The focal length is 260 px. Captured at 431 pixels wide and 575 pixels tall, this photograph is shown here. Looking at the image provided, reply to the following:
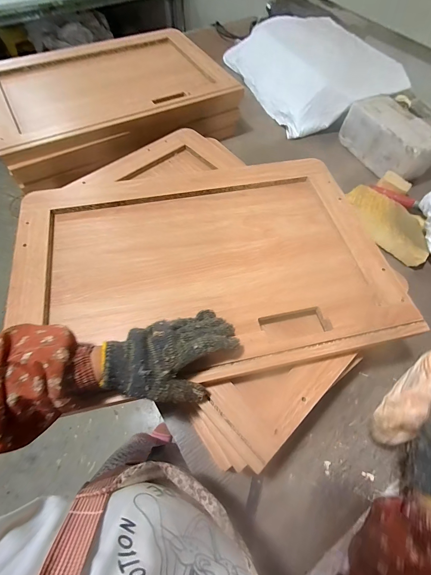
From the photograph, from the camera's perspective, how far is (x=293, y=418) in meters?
0.331

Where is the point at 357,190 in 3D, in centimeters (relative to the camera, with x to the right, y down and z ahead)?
(32.6, -22.0, 61.7)

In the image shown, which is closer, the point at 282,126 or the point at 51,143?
the point at 51,143

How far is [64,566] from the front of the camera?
0.535ft

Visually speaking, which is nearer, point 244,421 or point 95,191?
point 244,421

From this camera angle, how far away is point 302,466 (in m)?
0.383

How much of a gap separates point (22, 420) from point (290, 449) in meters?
0.359

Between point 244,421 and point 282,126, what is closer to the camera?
point 244,421

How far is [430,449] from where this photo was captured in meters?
0.251

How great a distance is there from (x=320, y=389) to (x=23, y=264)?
0.460 metres

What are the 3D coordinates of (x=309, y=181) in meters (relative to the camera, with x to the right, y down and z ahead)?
(0.181, -0.204, 0.520)

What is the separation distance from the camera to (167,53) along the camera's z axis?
737 millimetres

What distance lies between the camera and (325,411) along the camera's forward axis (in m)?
0.427

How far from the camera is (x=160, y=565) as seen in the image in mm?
191

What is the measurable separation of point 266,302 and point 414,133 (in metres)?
0.582

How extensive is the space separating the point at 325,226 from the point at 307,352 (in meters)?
0.236

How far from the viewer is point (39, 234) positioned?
416 mm

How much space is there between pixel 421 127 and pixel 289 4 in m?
0.813

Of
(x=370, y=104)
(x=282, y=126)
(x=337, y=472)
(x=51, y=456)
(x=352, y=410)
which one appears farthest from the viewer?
(x=51, y=456)

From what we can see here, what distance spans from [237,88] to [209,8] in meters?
1.125

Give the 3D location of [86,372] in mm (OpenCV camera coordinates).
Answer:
(-135, 90, 265)

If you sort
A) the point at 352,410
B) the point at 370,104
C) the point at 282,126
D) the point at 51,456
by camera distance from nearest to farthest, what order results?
the point at 352,410 → the point at 370,104 → the point at 282,126 → the point at 51,456

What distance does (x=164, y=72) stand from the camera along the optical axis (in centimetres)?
69.0
